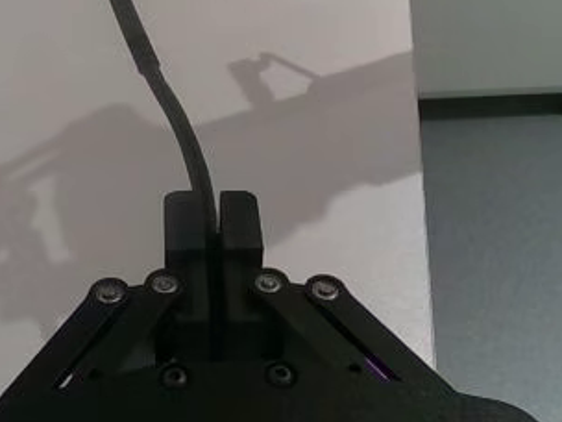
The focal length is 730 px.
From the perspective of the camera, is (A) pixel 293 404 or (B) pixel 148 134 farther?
(B) pixel 148 134

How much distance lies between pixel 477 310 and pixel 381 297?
1265 mm

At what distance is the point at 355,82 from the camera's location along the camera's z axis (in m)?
0.33

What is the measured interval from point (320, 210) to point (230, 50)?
94 mm

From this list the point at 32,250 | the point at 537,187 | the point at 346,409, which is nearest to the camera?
the point at 346,409

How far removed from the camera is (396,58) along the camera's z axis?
0.34 meters

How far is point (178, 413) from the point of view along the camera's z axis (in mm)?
112

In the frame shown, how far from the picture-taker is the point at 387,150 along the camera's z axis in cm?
30.7

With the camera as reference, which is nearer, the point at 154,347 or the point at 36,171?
the point at 154,347

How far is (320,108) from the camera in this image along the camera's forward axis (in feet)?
1.04

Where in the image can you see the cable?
[167, 97]

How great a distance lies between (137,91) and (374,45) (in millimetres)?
112

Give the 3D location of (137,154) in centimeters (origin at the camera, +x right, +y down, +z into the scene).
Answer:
(-5.9, -2.3, 29.6)

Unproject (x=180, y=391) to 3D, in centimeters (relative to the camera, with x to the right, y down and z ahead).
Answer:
(-1.6, 2.8, 11.6)

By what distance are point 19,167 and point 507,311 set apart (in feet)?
4.33

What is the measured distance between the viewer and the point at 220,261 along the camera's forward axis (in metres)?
0.16

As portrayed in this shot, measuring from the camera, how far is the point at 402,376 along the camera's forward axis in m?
0.14

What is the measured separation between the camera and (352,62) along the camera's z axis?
1.096 feet
